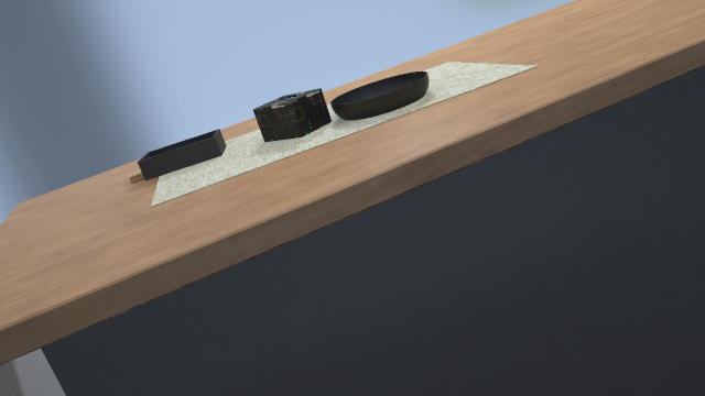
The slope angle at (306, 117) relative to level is 90°.
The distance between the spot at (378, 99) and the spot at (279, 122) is 14.3 cm.
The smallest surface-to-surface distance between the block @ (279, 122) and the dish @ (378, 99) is 0.6 cm.
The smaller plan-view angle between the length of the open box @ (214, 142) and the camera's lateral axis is 6°.
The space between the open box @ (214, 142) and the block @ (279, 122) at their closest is 6.3 cm.
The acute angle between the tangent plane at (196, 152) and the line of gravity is 0°.
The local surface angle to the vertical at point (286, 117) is 0°.
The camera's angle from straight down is 73°.
